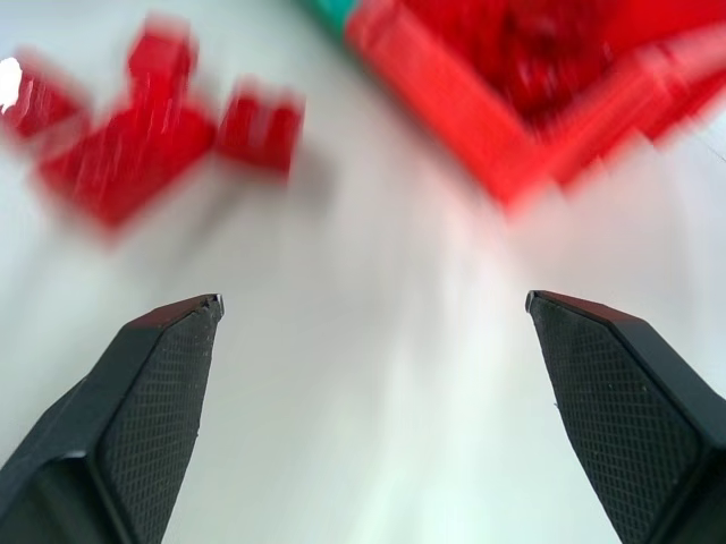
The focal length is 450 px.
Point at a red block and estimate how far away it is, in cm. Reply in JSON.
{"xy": [258, 130], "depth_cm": 18.5}
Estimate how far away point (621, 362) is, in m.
0.069
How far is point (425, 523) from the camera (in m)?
0.151
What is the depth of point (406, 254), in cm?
20.8
